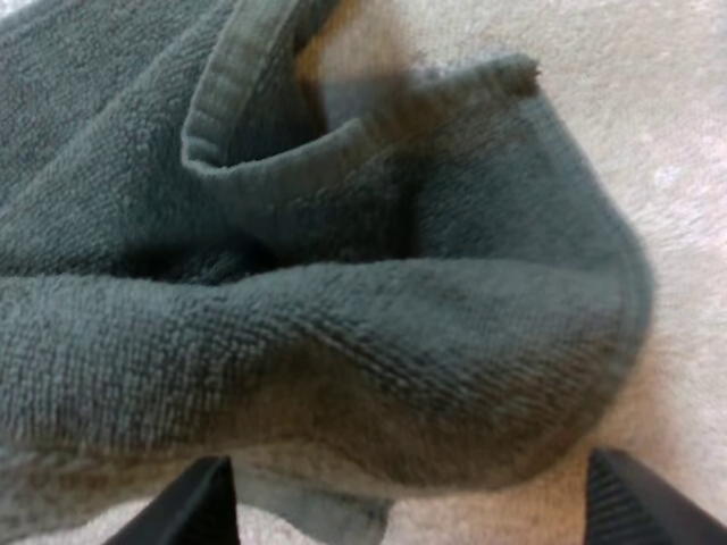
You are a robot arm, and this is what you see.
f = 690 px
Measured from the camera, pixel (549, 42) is 21 cm away.
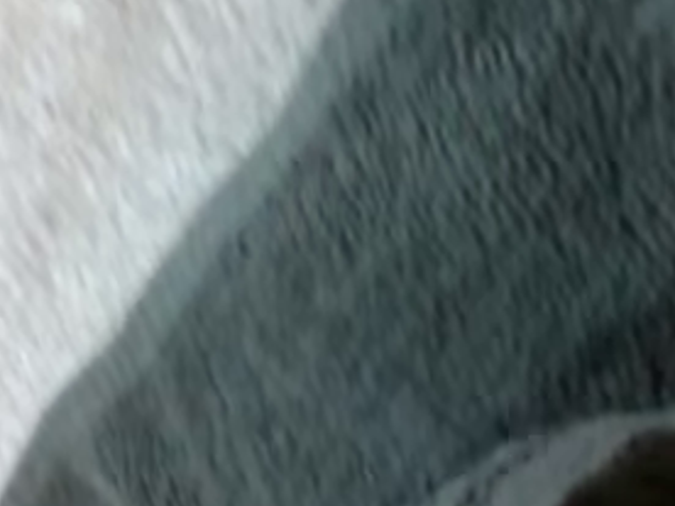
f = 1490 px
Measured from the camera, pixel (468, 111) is 14 cm away.
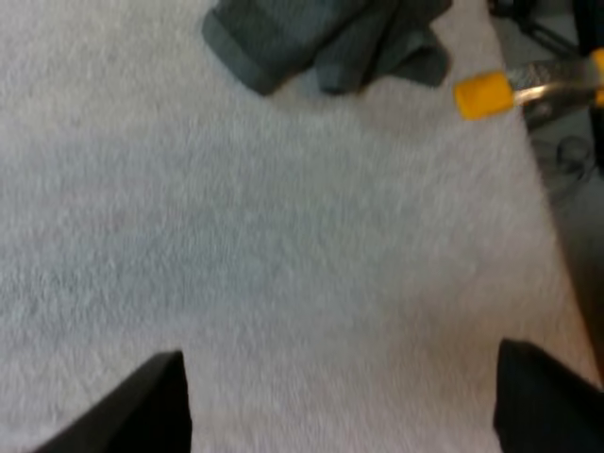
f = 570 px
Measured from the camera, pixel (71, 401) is 34 cm away.
